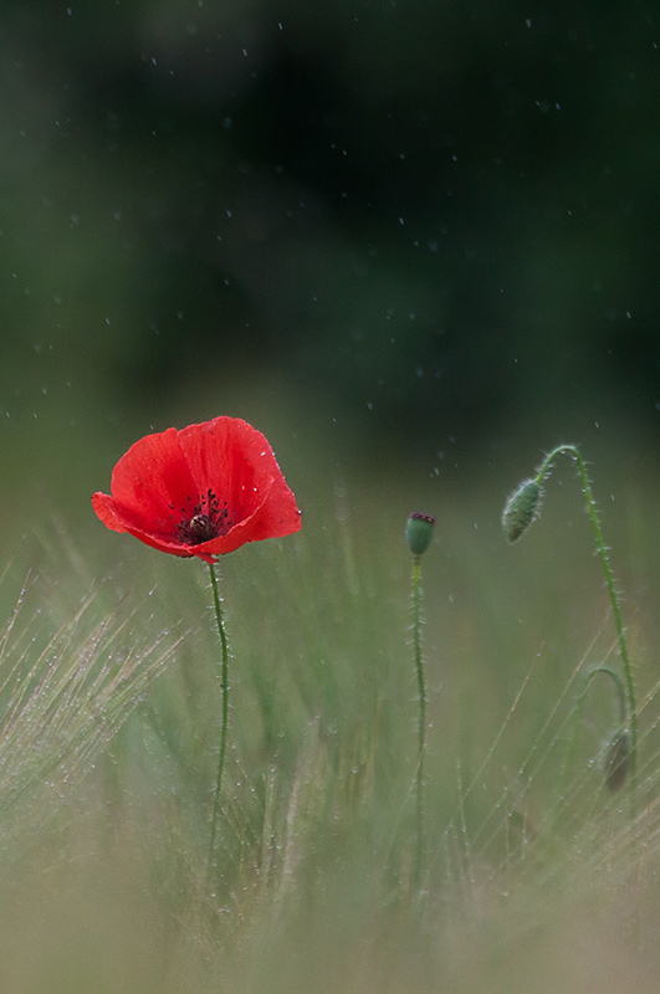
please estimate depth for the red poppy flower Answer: 22.2 inches
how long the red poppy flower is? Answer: 2.4 inches
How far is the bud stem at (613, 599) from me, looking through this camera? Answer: 20.8 inches
